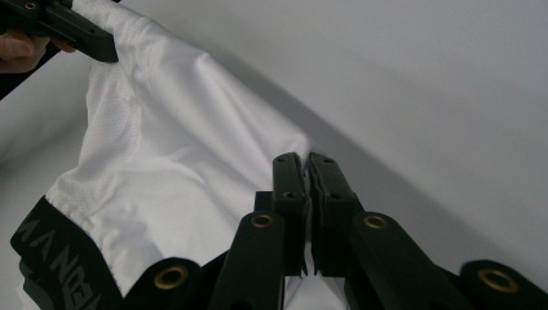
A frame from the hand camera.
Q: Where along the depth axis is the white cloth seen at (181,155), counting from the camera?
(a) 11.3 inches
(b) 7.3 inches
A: (b) 7.3 inches
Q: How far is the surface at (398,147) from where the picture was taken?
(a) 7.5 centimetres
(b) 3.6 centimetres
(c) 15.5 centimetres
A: (c) 15.5 centimetres
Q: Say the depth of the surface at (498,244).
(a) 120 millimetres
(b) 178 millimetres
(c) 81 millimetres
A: (a) 120 millimetres
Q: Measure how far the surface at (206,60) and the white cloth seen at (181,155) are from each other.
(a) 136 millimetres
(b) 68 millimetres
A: (b) 68 millimetres
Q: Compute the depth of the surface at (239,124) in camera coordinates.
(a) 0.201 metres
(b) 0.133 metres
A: (b) 0.133 metres
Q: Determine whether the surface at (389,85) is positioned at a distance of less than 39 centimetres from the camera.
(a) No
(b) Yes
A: (b) Yes
